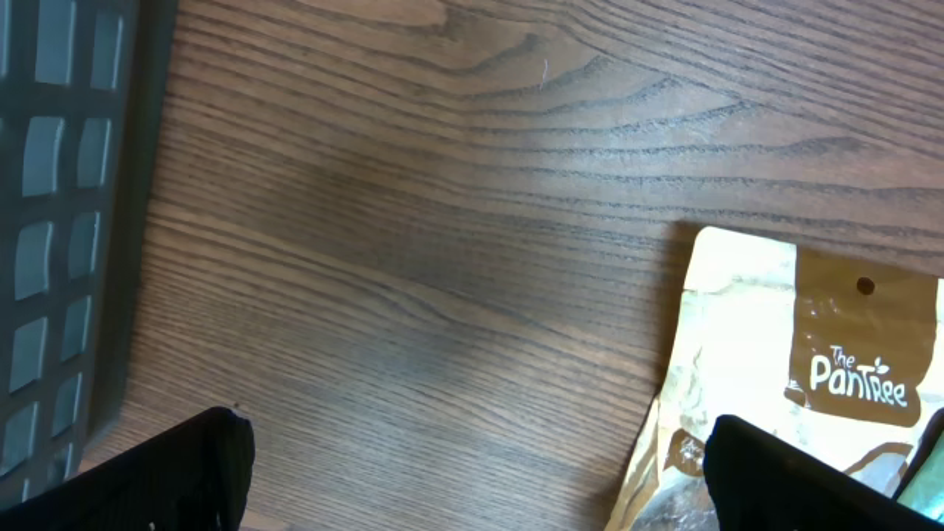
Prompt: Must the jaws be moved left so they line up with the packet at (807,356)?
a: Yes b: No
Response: b

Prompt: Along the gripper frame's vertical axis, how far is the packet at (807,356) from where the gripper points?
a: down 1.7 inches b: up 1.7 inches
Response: a

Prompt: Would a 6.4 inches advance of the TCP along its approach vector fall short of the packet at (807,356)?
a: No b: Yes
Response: a

